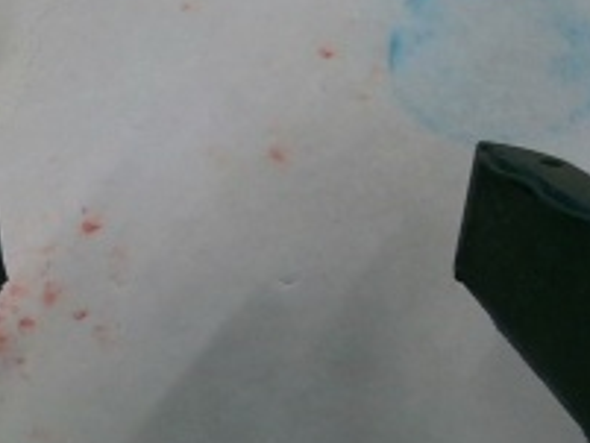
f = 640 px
From the camera, how far is the point at (x=518, y=265)? Roughly is fine.
Roughly 92 mm.
Is the point at (x=286, y=250) nearer than 80 mm to the camera or not?
No
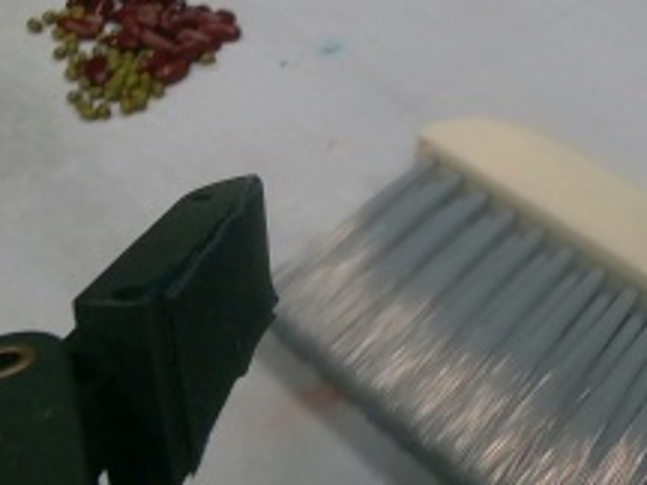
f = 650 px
From the camera, how far is the bristles at (x=555, y=345)? Roughly is fine.
Roughly 156 mm.
Is the point at (x=438, y=288) nearer than 300 mm to the camera or not?
Yes
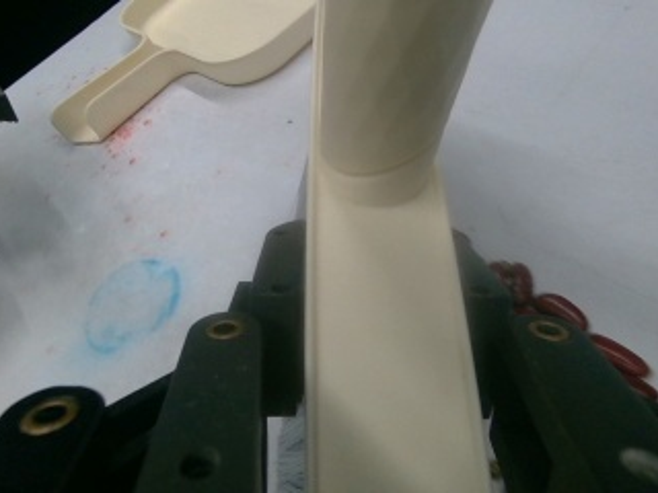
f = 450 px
From the camera, how far is the point at (x=194, y=206)? Roughly is fine.
Roughly 216 mm.
Is the point at (x=1, y=169) nearer than 730 mm to the camera or not?
Yes
